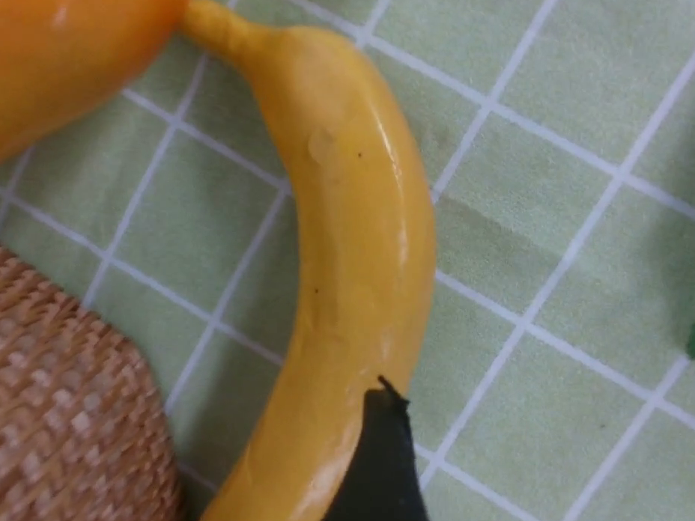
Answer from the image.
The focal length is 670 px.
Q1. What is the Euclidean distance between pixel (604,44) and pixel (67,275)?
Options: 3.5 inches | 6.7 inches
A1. 6.7 inches

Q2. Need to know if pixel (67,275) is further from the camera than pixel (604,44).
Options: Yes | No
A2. Yes

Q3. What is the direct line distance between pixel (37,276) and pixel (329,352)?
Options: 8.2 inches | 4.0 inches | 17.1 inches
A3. 4.0 inches

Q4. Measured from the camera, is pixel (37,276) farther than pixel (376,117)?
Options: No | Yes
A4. Yes

